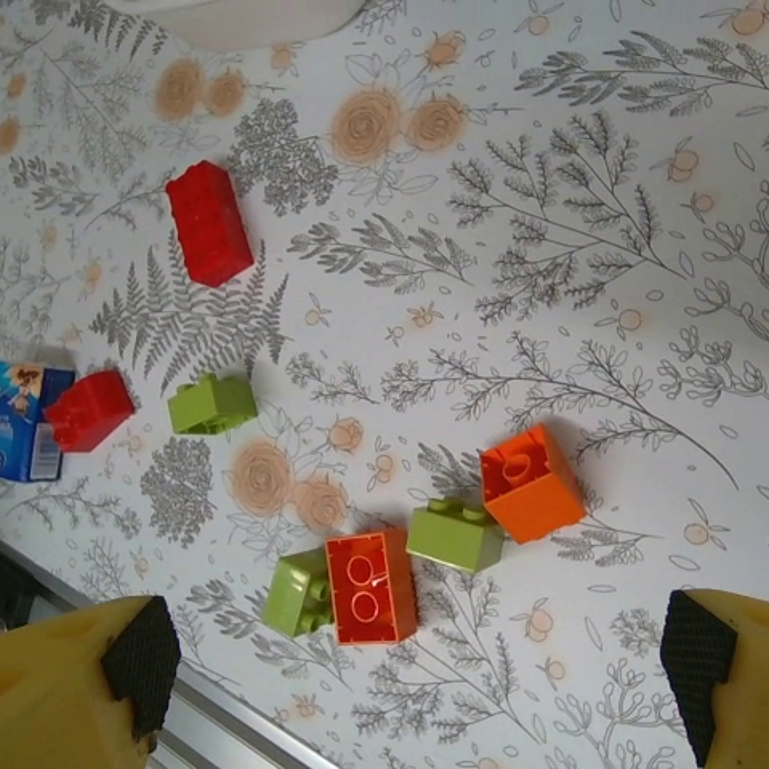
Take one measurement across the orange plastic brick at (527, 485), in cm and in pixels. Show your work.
Actual span ≈ 4.1 cm
Endpoints: (506, 443), (550, 532)
Span in pixels = sqrt((550 - 506)^2 + (532 - 443)^2) = 99 px
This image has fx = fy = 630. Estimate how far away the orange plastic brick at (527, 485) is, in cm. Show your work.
Distance from the camera = focal length * actual span / span in pixels = 630 * 4.1 / 99 = 26.1 cm
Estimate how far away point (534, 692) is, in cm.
26.3
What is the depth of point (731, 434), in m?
0.241
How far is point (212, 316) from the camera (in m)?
0.361
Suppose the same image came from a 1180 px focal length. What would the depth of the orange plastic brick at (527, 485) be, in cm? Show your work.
Distance from the camera = focal length * actual span / span in pixels = 1180 * 4.1 / 99 = 48.9 cm
